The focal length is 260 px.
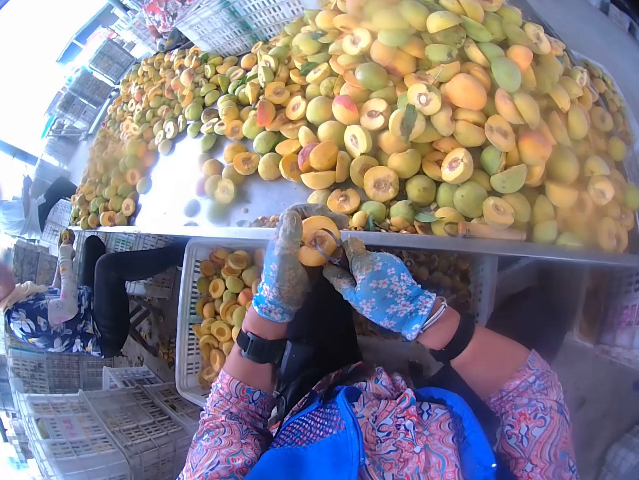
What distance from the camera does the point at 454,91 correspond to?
0.311m

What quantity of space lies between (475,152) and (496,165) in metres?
0.060

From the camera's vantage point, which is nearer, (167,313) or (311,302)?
(311,302)

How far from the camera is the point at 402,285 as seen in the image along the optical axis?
11.18 inches

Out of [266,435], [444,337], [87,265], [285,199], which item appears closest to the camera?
[444,337]

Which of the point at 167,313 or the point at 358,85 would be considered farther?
the point at 167,313

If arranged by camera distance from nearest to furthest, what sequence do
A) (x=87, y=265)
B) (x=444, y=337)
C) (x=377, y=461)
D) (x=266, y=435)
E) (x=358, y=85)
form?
(x=377, y=461) < (x=444, y=337) < (x=266, y=435) < (x=358, y=85) < (x=87, y=265)

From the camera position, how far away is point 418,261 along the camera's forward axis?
2.139 feet

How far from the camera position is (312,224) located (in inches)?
12.24

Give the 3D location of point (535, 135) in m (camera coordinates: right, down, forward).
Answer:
(0.339, -0.168, 0.279)

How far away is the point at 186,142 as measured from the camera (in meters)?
0.710

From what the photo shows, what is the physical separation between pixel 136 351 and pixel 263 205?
127.2cm

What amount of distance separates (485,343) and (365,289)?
0.157 m

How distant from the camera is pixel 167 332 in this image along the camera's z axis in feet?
3.453

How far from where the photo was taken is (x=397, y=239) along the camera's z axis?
37.4cm

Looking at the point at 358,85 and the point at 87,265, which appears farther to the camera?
the point at 87,265

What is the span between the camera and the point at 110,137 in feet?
3.417

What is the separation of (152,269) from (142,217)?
352 mm

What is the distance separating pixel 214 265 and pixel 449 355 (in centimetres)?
76.4

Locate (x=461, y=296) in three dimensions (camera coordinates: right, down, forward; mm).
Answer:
(378, 146, 609)

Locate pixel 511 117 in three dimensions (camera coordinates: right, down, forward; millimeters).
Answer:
(293, -189, 285)

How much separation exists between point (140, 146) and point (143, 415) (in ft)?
3.087

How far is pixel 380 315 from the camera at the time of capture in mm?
280
